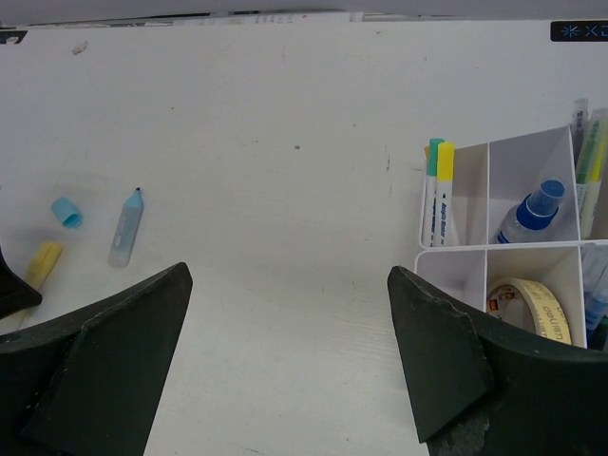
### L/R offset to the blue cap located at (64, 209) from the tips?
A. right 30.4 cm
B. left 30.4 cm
B

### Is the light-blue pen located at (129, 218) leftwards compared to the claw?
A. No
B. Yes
B

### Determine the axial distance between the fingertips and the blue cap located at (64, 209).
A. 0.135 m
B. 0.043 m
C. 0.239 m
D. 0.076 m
C

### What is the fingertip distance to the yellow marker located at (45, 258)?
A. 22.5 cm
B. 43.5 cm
B

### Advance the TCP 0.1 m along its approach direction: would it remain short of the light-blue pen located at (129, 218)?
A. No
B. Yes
B

